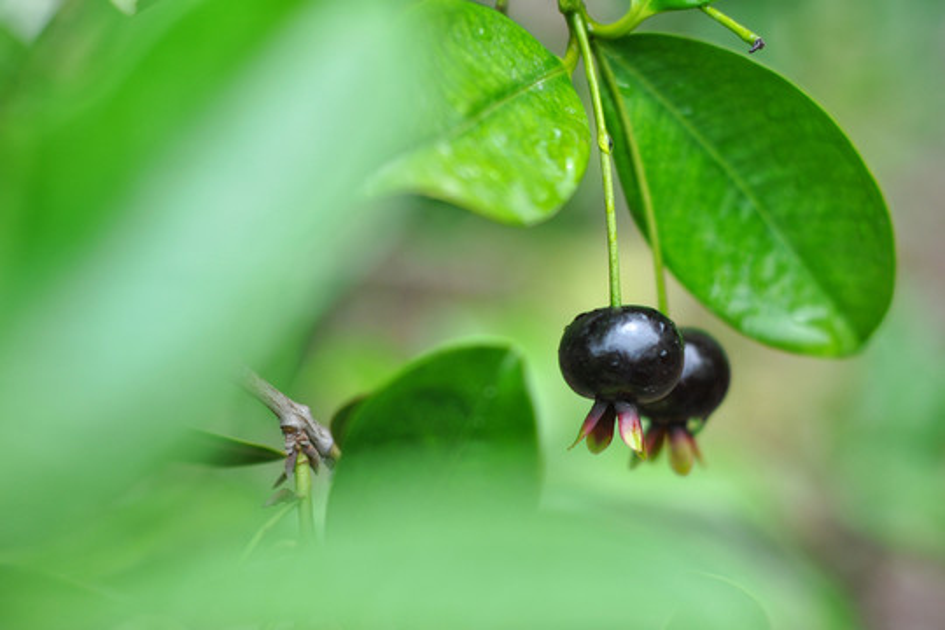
Is the point at (x=100, y=244) nearer the camera than the fruit stem @ (x=604, y=154) is?
yes
Depth of the glossy black fruit @ (x=688, y=401) minus depth of the point at (x=294, y=135)? Use a full sentence.
Compared with the point at (x=294, y=135), the glossy black fruit @ (x=688, y=401) is farther from the lens by 9.2 cm.
Find the distance between the green leaf @ (x=751, y=193) and the camera. Use a full sentence.
The green leaf @ (x=751, y=193) has a depth from the camera of 21.7 cm.
What's the range from the camera to the point at (x=452, y=538)? Use a full sentence.
The point at (x=452, y=538) sits 14.3 cm from the camera.
Depth of the point at (x=37, y=349) from the viewer? Use a full sentence.
The z-distance from the camera to the point at (x=37, y=349) is 12.1 cm.
The glossy black fruit @ (x=688, y=401) to the fruit stem @ (x=604, y=154), how far? Use a full sentence.
The glossy black fruit @ (x=688, y=401) and the fruit stem @ (x=604, y=154) sit about 4.7 cm from each other.
